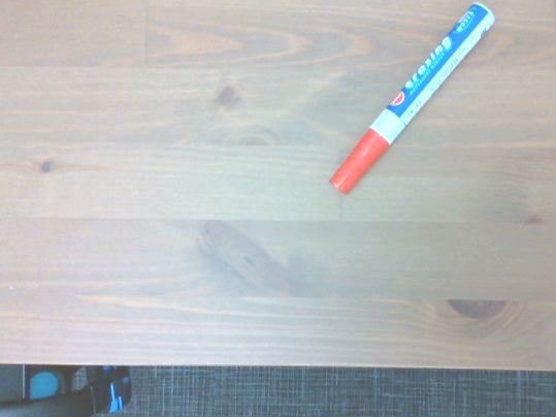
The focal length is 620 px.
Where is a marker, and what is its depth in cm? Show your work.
Pixel: (414, 97)
Opposite edges: (335, 188), (487, 8)
Apparent size = √((487 − 335)² + (188 − 8)²) = 236 px
Physical size ≈ 13.2 cm
Depth = focal length × physical size / apparent size = 620 × 13.2 / 236 = 34.7 cm
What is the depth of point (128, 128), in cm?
37.3
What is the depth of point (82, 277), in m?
0.369
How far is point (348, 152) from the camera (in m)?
0.370
